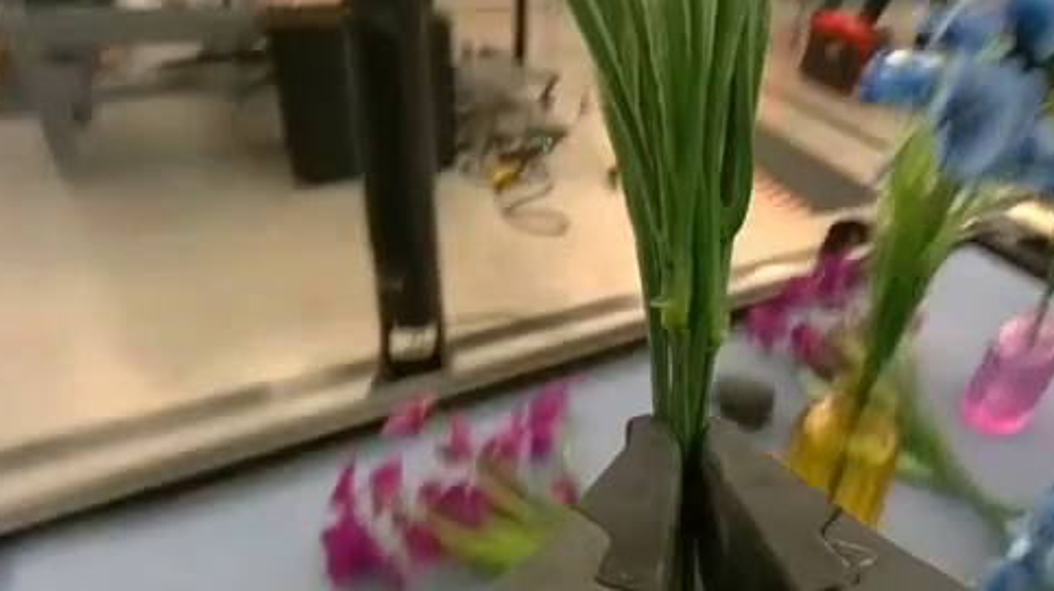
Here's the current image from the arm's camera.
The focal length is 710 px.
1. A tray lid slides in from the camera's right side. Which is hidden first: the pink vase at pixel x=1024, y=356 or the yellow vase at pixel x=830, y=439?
the pink vase
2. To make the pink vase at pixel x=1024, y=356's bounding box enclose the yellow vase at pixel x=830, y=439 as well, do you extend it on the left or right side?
left
